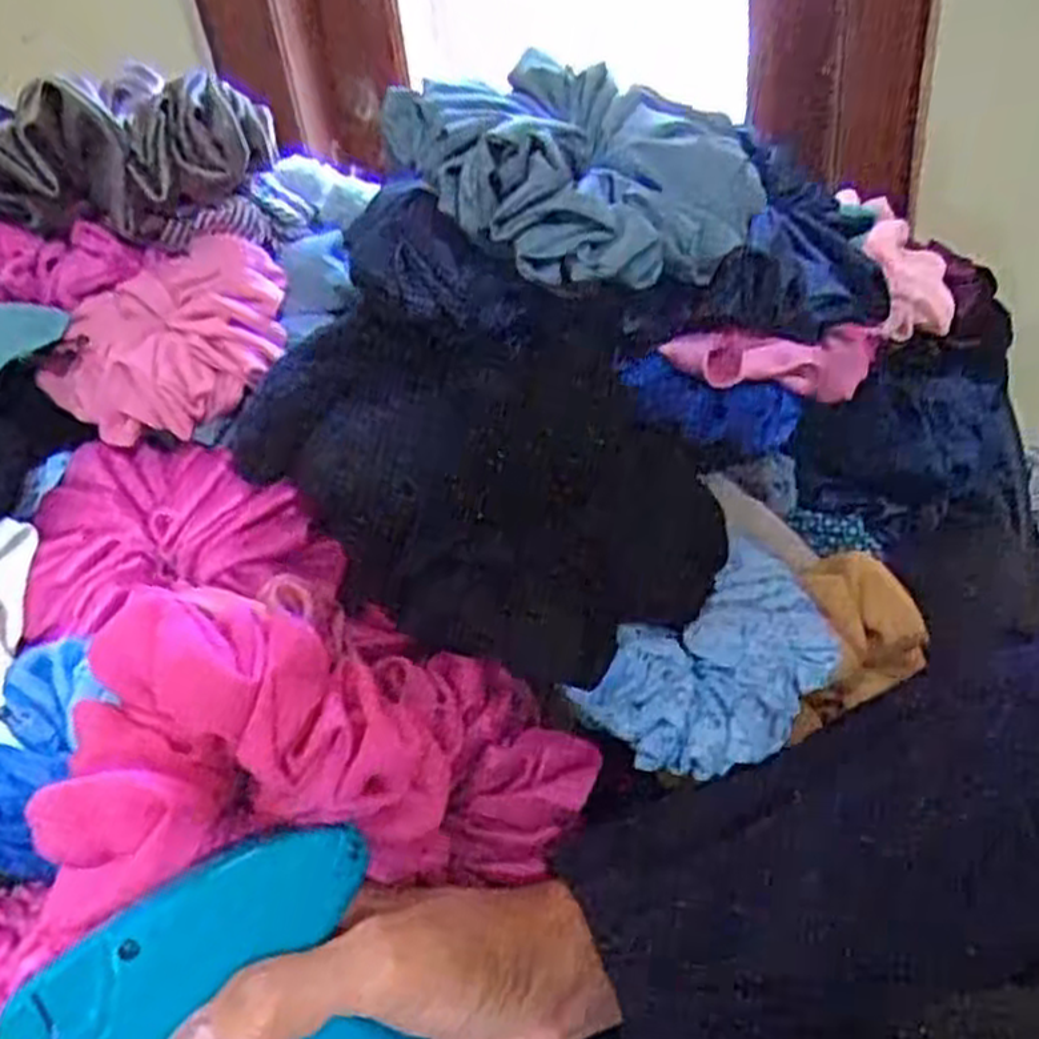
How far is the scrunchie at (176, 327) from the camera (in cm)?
40.7
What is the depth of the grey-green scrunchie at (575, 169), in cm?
36.6
